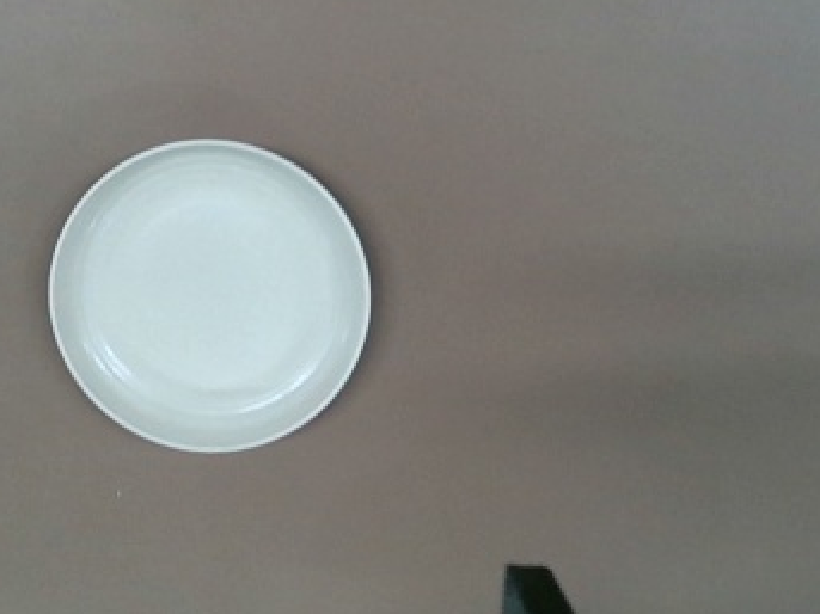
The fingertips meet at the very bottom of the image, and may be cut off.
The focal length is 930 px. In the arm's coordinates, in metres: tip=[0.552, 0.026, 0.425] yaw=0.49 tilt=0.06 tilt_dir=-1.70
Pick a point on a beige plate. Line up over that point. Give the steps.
Beige plate: pixel (211, 295)
Spot straight below the gripper: (301, 232)
Gap right in the image ≈ -0.058 m
Gap up in the image ≈ -0.041 m
Image right, in the arm's axes = (cos(yaw), sin(yaw)) = (cos(0.49), sin(0.49)) = (0.882, 0.471)
Image up, in the arm's axes = (-sin(yaw), cos(yaw)) = (-0.471, 0.882)
Move = gap right × image right + gap up × image up = -0.058 × (0.882, 0.471) + (-0.041) × (-0.471, 0.882) = (-0.032, -0.063) m
Goal = tip + move = (0.552, 0.026) + (-0.032, -0.063) = (0.520, -0.037) m
Distance to move = √((-0.032)² + (-0.063)²) = 0.071 m
Lined up to begin with (within 0.02 m)? 0.071 ≥ 0.02, so no
